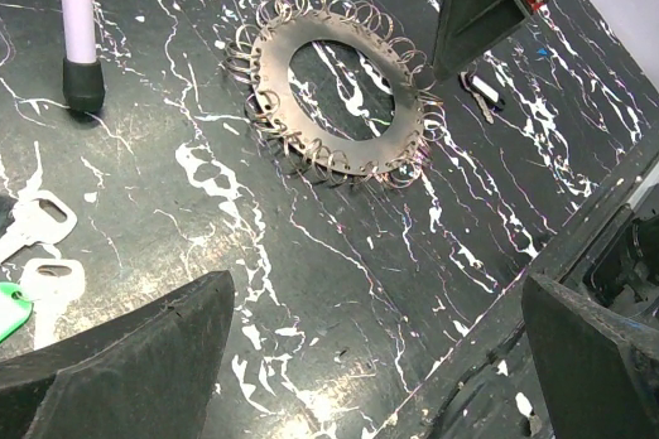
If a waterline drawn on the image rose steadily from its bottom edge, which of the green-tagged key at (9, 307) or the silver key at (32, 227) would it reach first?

the green-tagged key

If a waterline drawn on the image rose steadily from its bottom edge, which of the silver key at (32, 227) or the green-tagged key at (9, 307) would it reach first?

the green-tagged key

